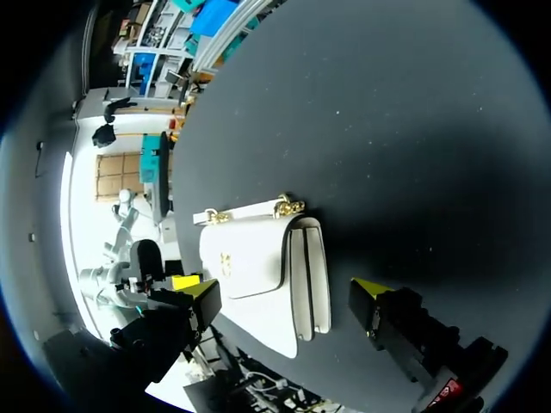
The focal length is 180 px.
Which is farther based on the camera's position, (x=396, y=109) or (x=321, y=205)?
(x=321, y=205)

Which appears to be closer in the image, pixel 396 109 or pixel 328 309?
pixel 396 109

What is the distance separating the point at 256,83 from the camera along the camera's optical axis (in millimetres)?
220

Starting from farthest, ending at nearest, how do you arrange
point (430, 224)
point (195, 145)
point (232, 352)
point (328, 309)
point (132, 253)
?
point (232, 352) > point (195, 145) > point (132, 253) > point (328, 309) > point (430, 224)

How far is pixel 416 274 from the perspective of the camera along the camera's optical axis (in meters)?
0.11

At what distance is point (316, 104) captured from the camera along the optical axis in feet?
0.51

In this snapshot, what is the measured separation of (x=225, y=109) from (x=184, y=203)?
0.35m

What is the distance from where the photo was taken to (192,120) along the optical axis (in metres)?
0.45

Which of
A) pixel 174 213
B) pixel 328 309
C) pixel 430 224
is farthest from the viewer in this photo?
pixel 174 213

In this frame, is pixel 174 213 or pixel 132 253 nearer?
pixel 132 253

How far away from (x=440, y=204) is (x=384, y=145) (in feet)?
0.20

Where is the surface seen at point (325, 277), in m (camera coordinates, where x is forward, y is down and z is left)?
(0.159, 0.059, -0.037)

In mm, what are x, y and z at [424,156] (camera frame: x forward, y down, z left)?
(97, -41, -99)

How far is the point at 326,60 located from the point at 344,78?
0.04 m

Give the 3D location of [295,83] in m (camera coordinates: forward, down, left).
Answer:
(0.170, -0.150, -0.011)

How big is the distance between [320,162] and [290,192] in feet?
0.16

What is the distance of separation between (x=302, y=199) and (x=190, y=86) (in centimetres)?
206.5

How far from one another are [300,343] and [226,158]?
1.011ft

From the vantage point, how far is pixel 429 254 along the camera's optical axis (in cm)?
10.0

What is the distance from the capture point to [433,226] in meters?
0.10

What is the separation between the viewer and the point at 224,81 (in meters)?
0.29

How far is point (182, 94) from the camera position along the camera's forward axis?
1422mm

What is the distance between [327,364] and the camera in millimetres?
172
